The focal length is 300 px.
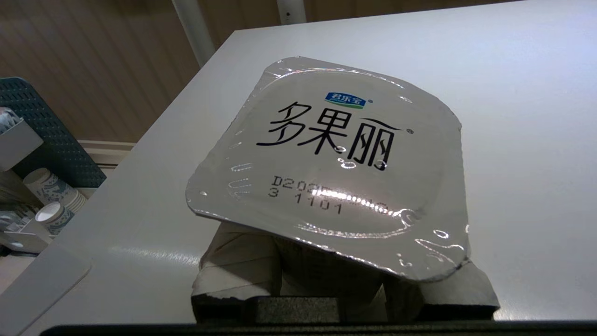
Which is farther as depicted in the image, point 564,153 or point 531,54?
point 531,54

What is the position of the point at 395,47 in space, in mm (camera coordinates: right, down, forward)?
(76, -97, 240)

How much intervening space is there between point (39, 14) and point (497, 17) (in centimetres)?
99.6

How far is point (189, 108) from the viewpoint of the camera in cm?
25.2

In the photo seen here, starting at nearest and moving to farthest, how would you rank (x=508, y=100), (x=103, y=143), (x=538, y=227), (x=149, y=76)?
(x=538, y=227)
(x=508, y=100)
(x=149, y=76)
(x=103, y=143)

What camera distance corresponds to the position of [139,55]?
0.762m

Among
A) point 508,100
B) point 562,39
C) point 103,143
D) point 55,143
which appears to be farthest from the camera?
point 103,143

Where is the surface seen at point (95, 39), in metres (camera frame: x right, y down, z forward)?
(-0.513, -0.328, 0.761)

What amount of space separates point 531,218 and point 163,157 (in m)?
0.228

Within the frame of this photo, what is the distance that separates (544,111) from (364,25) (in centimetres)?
17.0

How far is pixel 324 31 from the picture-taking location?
0.287 m

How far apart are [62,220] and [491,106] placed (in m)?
0.841

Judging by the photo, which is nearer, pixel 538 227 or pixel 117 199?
pixel 538 227

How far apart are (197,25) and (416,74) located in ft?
1.144

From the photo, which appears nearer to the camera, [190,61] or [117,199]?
[117,199]

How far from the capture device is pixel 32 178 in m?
0.696

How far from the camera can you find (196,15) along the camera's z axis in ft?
1.409

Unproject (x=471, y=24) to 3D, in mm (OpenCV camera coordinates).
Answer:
(137, -115, 239)

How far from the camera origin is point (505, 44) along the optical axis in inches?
8.36

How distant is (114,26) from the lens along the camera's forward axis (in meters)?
0.716

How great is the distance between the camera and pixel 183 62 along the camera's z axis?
0.744m

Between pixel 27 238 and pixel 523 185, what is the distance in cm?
96.4

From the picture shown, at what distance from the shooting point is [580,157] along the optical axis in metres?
0.139
